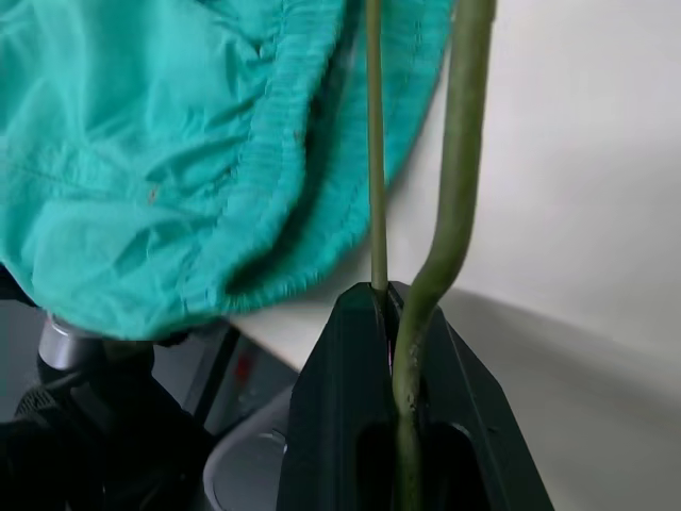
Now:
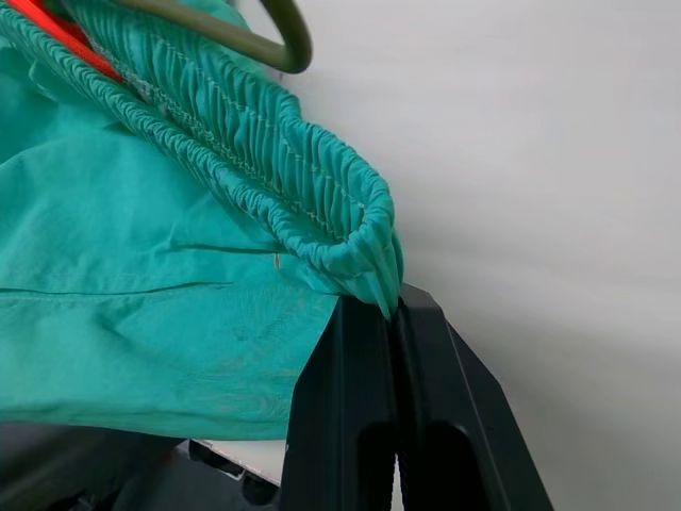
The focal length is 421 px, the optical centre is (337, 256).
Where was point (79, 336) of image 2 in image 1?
[87, 212]
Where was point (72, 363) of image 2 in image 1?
[86, 236]
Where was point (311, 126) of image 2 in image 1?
moved
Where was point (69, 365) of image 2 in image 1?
[84, 238]
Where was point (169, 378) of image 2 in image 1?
[156, 253]
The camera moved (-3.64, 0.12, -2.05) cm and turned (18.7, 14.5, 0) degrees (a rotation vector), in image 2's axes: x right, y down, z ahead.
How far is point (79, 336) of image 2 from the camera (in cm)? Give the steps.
In image 1: (87, 212)
Lens distortion: small
With the camera's turn undone = (87, 212) rotated by (-18.7, -14.5, 0) degrees = (-96, 358)
Parallax in x = -96 − 79 = -175 px
Pixels from centre = -96 − 337 = -433 px
Depth = (focal length × move right − pixels from centre × move ahead) ÷ parallax = (421 × (-3.64) − (-433) × (-2.05)) ÷ (-175) = (-1532.44 − 887.65) ÷ (-175) = -2420.09 ÷ (-175) = 13.8 cm
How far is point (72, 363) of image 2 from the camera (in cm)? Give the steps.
In image 1: (86, 236)
Lens distortion: small
With the camera's turn undone = (86, 236) rotated by (-18.7, -14.5, 0) degrees = (-106, 389)
Parallax in x = -106 − 72 = -178 px
Pixels from centre = -106 − 337 = -443 px
Depth = (focal length × move right − pixels from centre × move ahead) ÷ parallax = (421 × (-3.64) − (-443) × (-2.05)) ÷ (-178) = (-1532.44 − 908.15) ÷ (-178) = -2440.59 ÷ (-178) = 13.7 cm
